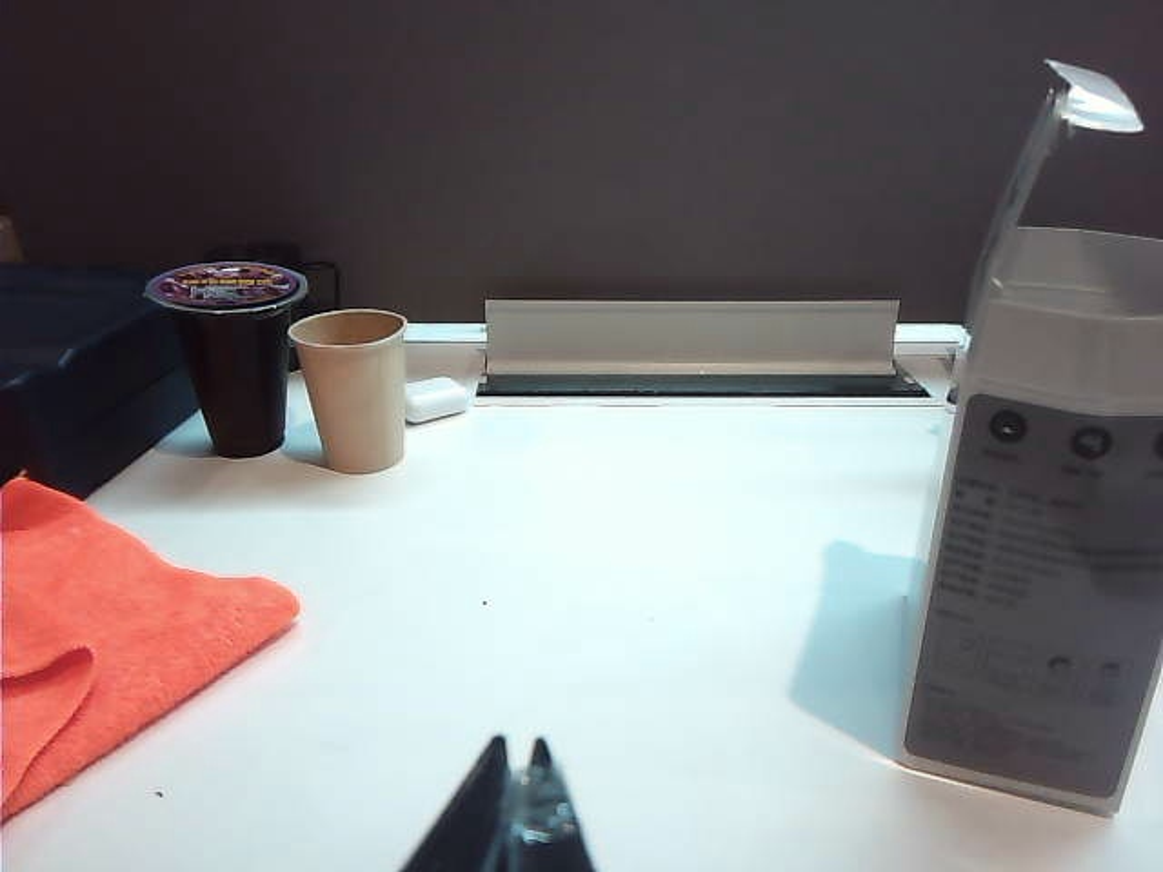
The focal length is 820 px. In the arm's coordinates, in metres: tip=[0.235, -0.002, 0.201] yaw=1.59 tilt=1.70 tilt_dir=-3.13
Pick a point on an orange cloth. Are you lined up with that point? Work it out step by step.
Orange cloth: at (115, 634)
Spot straight below the gripper: below the image
Error right in the image ~ -0.220 m
Error up in the image ~ 0.252 m
Image right, in the arm's axes = (cos(yaw), sin(yaw)) = (cos(1.59), sin(1.59)) = (-0.019, 1.000)
Image up, in the arm's axes = (-sin(yaw), cos(yaw)) = (-1.000, -0.019)
Move = error right * image right + error up * image up = -0.220 * (-0.019, 1.000) + 0.252 * (-1.000, -0.019) = (-0.248, -0.225) m
New position = tip + move = (0.235, -0.002) + (-0.248, -0.225) = (-0.013, -0.227) m
Length of the move = sqrt((-0.248)**2 + (-0.225)**2) = 0.335 m
Lined up (within 0.02 m)? 0.335 >= 0.02, so no
